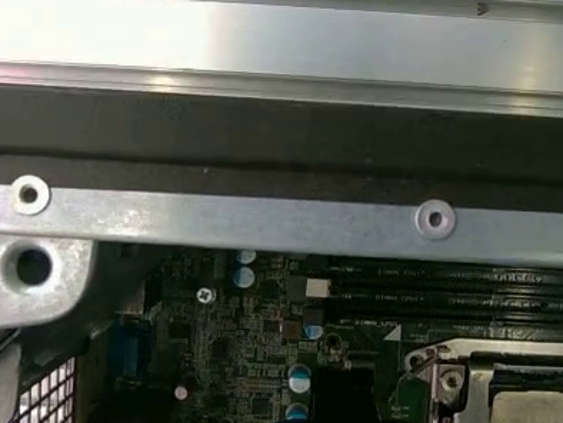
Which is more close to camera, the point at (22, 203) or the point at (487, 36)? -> the point at (22, 203)
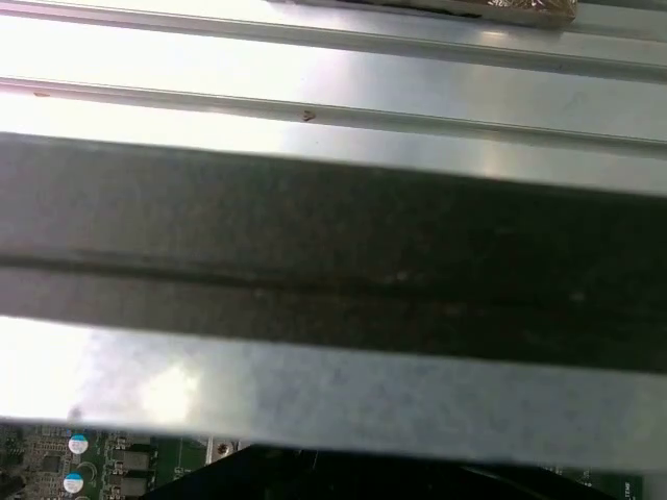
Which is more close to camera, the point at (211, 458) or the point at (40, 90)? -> the point at (211, 458)
